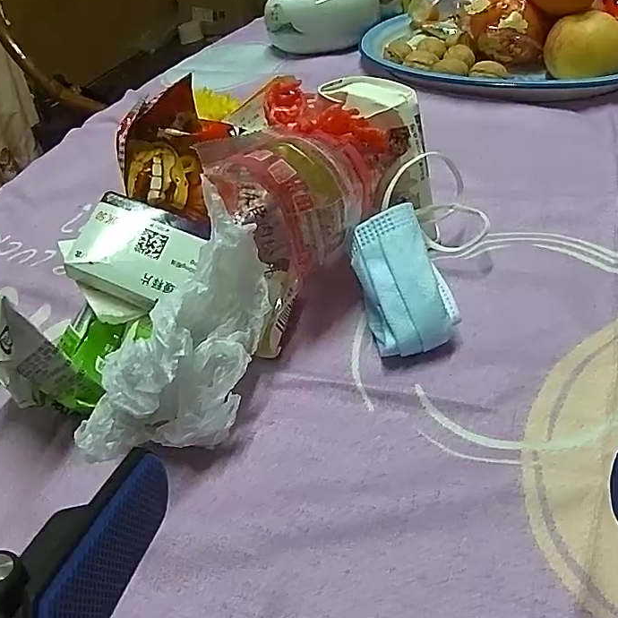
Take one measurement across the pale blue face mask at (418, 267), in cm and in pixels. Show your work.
True span: about 6.4 cm
Edges: (418, 210), (418, 352)
Span in the image = 352 - 210 = 142 px
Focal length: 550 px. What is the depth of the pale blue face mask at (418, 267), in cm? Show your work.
Distance = focal length * true span / span in the image = 550 * 6.4 / 142 = 24.8 cm
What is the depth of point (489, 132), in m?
0.398
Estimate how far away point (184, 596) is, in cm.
16.5
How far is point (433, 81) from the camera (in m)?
0.455
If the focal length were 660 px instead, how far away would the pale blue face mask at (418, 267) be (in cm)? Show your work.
Distance = focal length * true span / span in the image = 660 * 6.4 / 142 = 29.7 cm
